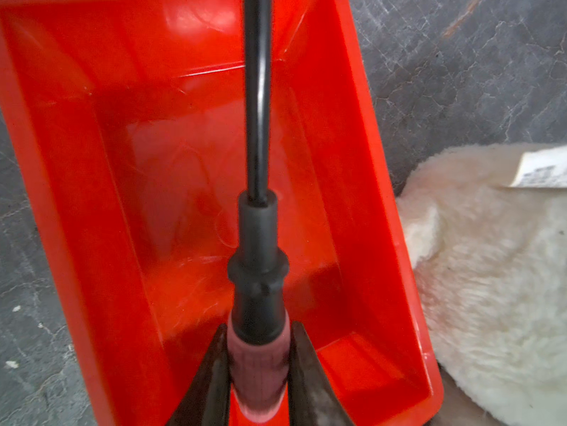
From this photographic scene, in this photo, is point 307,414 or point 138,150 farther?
point 138,150

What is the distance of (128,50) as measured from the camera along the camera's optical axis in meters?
0.103

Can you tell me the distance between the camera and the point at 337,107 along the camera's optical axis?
118mm

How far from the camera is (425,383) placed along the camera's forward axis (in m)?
0.112

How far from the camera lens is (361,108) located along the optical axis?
105 mm

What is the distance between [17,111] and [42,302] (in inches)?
3.81

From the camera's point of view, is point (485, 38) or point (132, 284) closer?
point (132, 284)

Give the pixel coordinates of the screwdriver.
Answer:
[258,281]

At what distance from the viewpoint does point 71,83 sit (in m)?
0.105

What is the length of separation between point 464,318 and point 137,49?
0.607ft

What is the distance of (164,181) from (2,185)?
0.082 metres

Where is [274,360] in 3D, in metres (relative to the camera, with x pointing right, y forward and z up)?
(-0.003, 0.073, -0.041)

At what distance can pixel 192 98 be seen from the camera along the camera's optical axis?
135 mm

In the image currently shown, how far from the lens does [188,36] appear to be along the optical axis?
0.109 meters

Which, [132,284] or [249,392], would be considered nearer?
[249,392]

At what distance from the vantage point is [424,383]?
0.368 ft

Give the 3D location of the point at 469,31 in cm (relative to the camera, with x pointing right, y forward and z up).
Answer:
(15.1, 20.7, 13.9)

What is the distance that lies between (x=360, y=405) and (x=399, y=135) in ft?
0.523
